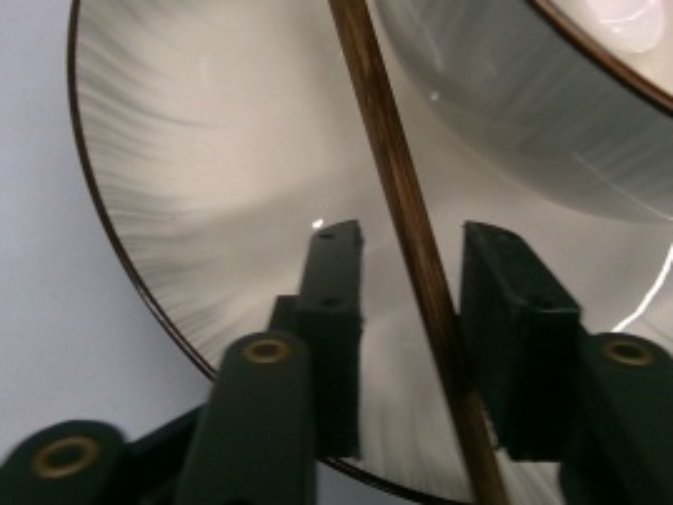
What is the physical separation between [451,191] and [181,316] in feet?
0.25

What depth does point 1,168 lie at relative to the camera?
0.13 metres

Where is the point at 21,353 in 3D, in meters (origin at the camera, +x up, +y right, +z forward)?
(-0.022, -0.068, 0.118)

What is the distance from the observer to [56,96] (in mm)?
135

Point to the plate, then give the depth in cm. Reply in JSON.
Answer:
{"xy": [178, 163], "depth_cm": 12.0}

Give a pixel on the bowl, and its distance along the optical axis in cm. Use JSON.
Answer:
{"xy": [631, 98], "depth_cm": 6.9}

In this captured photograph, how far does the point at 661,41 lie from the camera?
0.14 metres

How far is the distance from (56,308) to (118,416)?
0.03 meters

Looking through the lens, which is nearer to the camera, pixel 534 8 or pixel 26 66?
pixel 534 8

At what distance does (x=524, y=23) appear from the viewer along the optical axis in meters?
0.07

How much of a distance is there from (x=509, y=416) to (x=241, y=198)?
0.254ft

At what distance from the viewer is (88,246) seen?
0.415 feet

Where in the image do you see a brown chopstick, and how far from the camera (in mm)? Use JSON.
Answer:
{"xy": [391, 148], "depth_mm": 89}

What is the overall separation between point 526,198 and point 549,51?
0.243 feet

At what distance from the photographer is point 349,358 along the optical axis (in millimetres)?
75

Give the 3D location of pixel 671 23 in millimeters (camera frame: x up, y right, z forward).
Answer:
(61, 89, 141)

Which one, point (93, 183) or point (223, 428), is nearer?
point (223, 428)

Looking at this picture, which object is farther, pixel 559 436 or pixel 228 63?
pixel 228 63

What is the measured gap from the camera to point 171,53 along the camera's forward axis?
0.413 feet

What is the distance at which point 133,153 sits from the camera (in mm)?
110
